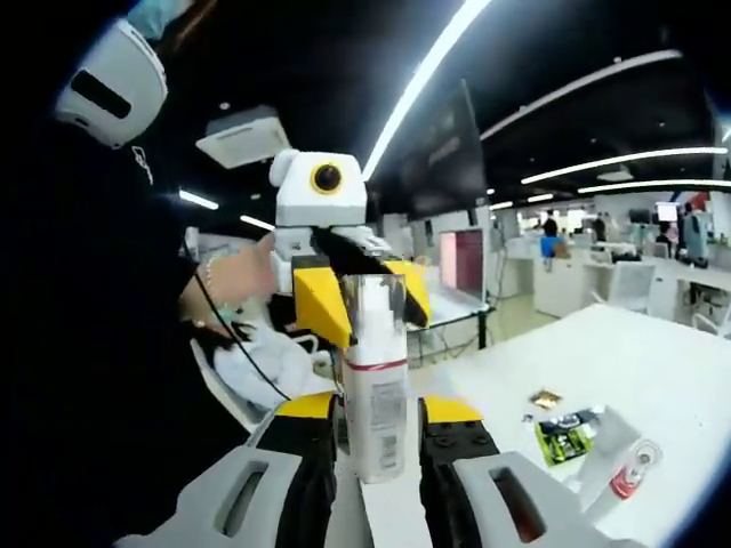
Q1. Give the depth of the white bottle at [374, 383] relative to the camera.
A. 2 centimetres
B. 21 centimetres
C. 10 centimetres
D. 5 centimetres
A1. C

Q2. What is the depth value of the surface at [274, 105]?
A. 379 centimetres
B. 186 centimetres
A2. B

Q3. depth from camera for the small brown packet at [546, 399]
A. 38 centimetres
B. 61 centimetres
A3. A

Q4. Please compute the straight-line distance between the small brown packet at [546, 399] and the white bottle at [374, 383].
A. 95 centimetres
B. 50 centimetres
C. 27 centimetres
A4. B

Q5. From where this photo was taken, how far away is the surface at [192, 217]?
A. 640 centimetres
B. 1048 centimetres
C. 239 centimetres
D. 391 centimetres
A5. D

